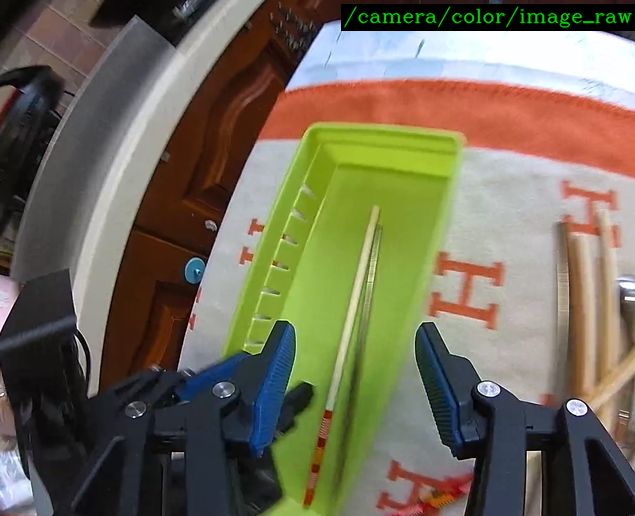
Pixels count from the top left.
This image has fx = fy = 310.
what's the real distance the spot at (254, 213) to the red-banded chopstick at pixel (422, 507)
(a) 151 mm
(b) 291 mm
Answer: b
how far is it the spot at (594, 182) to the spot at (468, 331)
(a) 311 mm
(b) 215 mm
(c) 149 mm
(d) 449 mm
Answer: c
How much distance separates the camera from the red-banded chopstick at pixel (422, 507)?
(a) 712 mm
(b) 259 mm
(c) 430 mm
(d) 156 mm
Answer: d
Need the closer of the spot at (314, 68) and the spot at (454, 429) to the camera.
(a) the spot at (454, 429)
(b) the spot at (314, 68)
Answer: a
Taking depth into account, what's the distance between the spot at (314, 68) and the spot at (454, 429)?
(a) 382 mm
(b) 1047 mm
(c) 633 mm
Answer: a
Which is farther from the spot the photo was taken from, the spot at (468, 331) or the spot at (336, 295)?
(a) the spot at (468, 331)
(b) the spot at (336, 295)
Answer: b
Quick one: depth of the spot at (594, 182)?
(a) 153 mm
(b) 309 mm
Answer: a
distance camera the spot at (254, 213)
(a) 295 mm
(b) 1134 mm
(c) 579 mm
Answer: a
